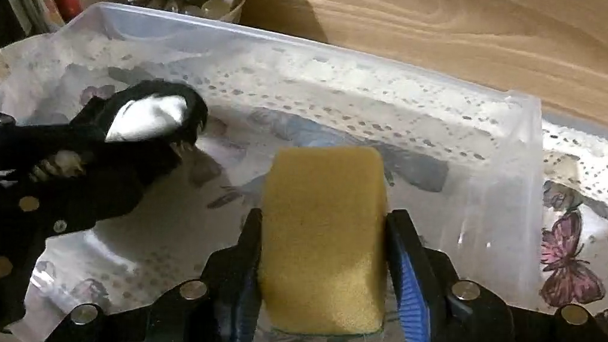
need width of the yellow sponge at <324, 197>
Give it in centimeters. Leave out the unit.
3.5

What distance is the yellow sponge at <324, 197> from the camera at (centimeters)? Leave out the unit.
11.3

